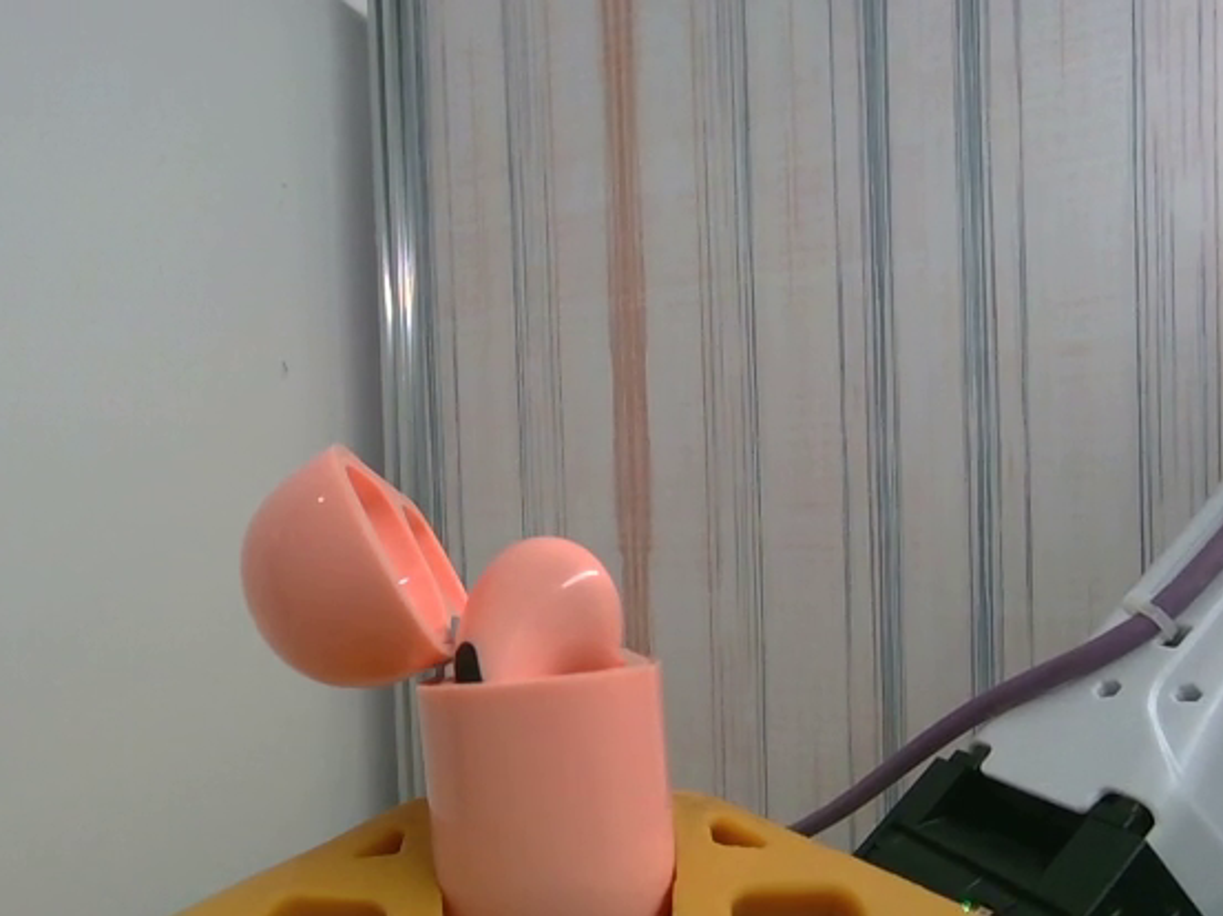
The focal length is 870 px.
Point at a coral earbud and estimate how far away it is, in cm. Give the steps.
Pixel: (540, 618)
Endpoints: (460, 617), (618, 598)
Size in pixels = sqrt((618 - 460)**2 + (617 - 598)**2) = 159 px
Physical size ~ 1.5 cm
Depth = focal length * physical size / size in pixels = 870 * 1.5 / 159 = 8.2 cm
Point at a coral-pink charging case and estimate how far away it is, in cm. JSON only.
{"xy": [545, 764], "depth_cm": 7.0}
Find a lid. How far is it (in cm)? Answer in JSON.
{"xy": [352, 591], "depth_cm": 7.5}
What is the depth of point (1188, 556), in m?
0.26
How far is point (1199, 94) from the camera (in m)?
0.61
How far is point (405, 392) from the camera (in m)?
0.92
